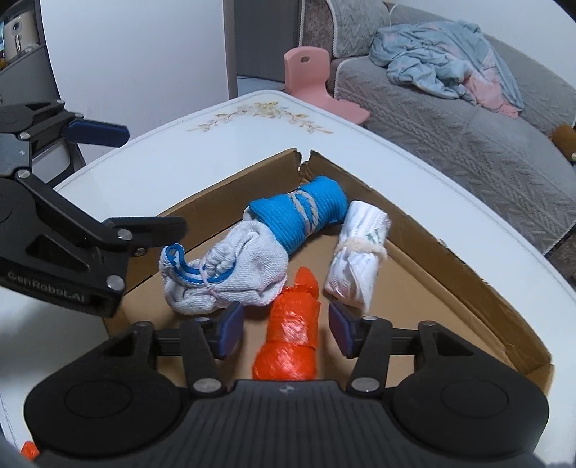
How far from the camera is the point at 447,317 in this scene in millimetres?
201

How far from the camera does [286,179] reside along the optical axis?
0.29m

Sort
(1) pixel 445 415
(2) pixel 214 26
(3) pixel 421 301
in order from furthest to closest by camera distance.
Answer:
1. (2) pixel 214 26
2. (3) pixel 421 301
3. (1) pixel 445 415

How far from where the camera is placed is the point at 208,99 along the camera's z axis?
123.6 centimetres

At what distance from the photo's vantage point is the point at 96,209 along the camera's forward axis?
0.29m

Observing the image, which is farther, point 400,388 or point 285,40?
point 285,40

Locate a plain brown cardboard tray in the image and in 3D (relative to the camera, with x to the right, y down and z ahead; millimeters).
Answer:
(450, 266), at (140, 18, 196)

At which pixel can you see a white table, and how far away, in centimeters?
[151,162], 34.6 centimeters

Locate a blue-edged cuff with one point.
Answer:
(230, 274)

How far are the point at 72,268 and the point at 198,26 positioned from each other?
1.38 meters

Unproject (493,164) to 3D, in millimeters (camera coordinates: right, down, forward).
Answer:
(747, -289, 711)

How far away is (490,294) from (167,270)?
25.2 centimetres

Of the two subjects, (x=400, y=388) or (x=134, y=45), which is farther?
(x=134, y=45)

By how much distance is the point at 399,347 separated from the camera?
0.292ft

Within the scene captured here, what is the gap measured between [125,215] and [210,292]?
190 mm

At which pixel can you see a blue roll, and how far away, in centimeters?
[302,212], 22.8 centimeters

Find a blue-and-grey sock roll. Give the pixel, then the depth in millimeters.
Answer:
(274, 234), 214 millimeters

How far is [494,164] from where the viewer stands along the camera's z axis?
710 millimetres

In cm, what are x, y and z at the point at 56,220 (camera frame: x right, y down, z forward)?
(-10.5, -1.1, 8.9)

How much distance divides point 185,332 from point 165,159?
0.33 metres

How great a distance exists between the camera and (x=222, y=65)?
1.15 metres

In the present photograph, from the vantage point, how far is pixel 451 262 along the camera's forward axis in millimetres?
193

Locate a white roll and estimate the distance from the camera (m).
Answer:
(360, 259), 0.198 m
